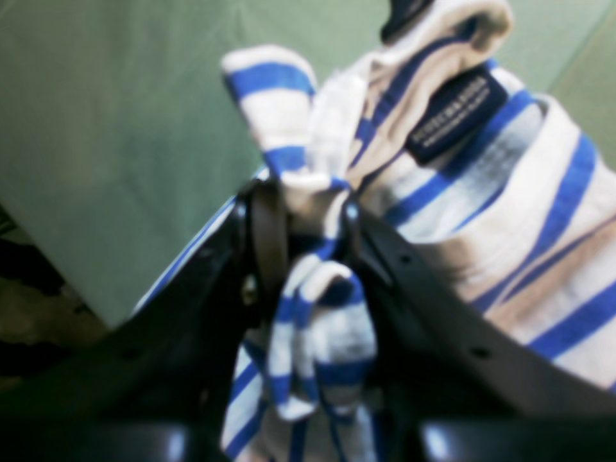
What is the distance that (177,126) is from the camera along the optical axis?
0.257 meters

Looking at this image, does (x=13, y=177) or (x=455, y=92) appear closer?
(x=455, y=92)

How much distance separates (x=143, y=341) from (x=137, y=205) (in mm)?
211

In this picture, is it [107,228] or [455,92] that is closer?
[455,92]

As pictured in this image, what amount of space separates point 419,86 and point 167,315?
10.4 centimetres

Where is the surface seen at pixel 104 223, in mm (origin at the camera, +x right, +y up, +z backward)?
(-145, 5, -250)

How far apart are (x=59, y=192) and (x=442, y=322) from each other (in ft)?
0.977

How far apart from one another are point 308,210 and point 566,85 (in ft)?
0.686

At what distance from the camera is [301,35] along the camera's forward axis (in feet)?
0.853

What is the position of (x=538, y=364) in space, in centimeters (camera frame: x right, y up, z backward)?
(3.6, -2.1, -5.5)

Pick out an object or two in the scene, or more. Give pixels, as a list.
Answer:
- t-shirt (513,212)

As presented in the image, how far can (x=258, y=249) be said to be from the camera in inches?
3.60

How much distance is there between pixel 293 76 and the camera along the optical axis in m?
0.110

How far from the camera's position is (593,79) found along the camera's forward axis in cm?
21.0

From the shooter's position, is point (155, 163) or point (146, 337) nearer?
point (146, 337)

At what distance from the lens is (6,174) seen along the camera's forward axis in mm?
284

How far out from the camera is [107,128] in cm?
27.2

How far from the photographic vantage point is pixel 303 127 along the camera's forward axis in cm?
10.9
